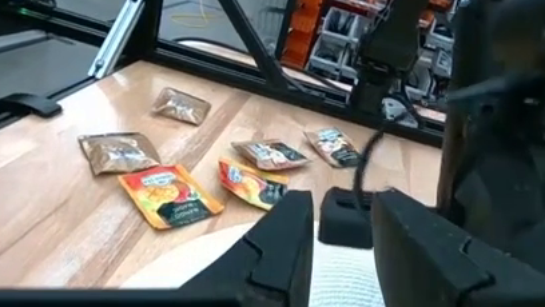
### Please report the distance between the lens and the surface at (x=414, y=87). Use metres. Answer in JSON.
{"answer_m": 2.119}

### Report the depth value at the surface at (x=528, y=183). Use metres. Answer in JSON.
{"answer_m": 0.172}

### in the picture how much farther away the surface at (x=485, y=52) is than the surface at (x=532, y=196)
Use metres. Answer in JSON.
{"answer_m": 0.038}

